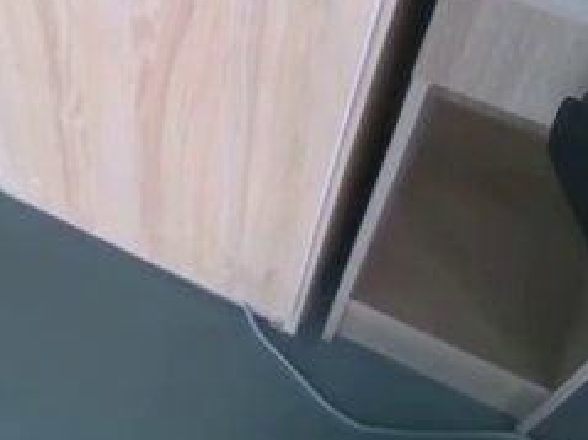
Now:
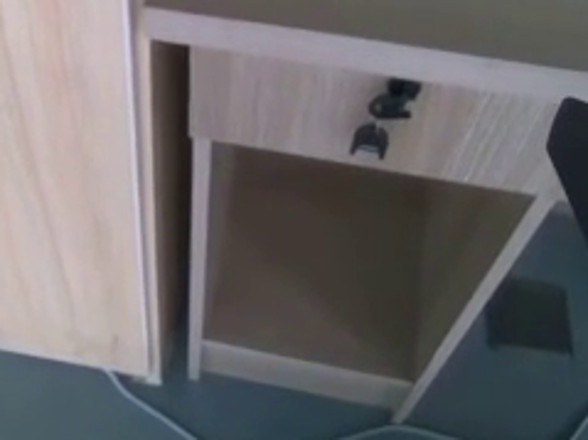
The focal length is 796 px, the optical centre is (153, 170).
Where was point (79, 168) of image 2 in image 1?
[298, 87]
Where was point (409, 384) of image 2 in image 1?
[545, 393]
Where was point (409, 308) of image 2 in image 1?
[562, 321]
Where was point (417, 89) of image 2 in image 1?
out of view
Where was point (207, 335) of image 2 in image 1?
[355, 295]
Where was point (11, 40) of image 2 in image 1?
out of view
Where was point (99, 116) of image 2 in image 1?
[335, 37]
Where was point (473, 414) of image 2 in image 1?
out of view
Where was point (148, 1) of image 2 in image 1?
out of view
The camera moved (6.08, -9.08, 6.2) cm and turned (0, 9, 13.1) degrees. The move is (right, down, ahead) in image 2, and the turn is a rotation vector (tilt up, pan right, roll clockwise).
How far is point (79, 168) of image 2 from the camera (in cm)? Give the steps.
In image 1: (298, 87)
Lens distortion: small
With the camera's turn undone = (298, 87) rotated by (0, -9, -13.1) degrees = (150, 72)
Shift in y = 72 - 168 = -96 px
Pixels from centre = 72 - 170 = -98 px
Depth = (focal length · move down - pixels from centre · move ahead) / shift = (796 · (-9.08) - (-98) · 6.2) / (-96) = (-7227.68 - (-607.6)) / (-96) = -6620.08 / (-96) = 69.0 cm
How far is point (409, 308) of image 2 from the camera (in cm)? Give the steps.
In image 1: (562, 321)
Lens distortion: small
With the camera's turn undone = (562, 321) rotated by (0, -9, -13.1) degrees = (437, 234)
Shift in y = 234 - 308 = -74 px
Pixels from centre = 234 - 170 = 64 px
Depth = (focal length · move down - pixels from centre · move ahead) / shift = (796 · (-9.08) - 64 · 6.2) / (-74) = (-7227.68 - 396.8) / (-74) = -7624.48 / (-74) = 103.0 cm
